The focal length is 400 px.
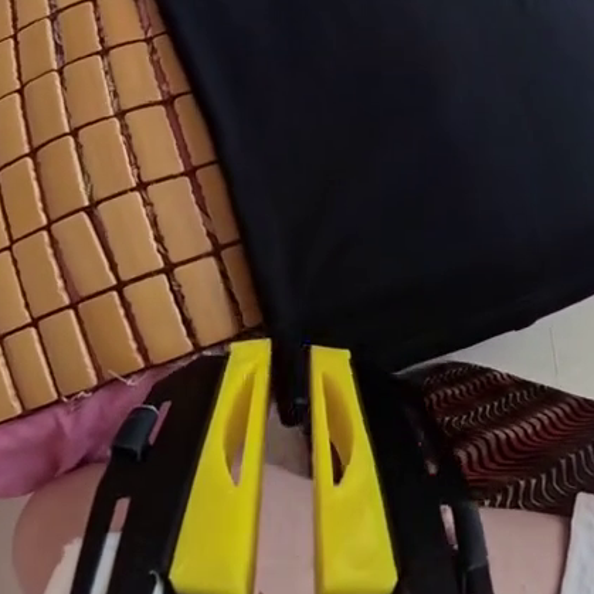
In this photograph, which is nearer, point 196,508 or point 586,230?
point 196,508

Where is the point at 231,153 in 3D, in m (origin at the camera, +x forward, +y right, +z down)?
(0.189, -0.032, -0.070)

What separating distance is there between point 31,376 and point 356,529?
7.21 inches

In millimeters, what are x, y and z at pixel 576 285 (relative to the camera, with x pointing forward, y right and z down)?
(253, 206, -13)

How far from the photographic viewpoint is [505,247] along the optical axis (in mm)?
226

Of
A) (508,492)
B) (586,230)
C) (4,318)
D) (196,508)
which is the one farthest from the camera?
(508,492)

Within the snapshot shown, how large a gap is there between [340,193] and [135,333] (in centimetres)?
12.4

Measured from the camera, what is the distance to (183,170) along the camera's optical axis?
0.614ft

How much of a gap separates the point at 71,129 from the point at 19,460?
0.606 feet

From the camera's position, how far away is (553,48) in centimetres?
23.3

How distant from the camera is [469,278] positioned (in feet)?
0.727

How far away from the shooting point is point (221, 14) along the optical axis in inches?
7.43

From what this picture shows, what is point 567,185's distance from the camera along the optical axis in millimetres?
235

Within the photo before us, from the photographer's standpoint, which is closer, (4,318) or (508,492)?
(4,318)

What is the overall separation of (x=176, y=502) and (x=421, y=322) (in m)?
0.178

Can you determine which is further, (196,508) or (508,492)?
(508,492)

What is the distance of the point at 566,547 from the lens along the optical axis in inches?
7.37

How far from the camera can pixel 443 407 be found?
564 millimetres

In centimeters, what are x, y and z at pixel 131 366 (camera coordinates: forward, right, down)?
(18.0, -8.0, 3.2)

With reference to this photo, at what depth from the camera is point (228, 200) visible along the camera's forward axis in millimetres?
193

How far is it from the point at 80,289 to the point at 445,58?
0.804ft

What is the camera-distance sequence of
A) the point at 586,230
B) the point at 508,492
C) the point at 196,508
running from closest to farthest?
the point at 196,508, the point at 586,230, the point at 508,492

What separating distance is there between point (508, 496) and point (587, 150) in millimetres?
321
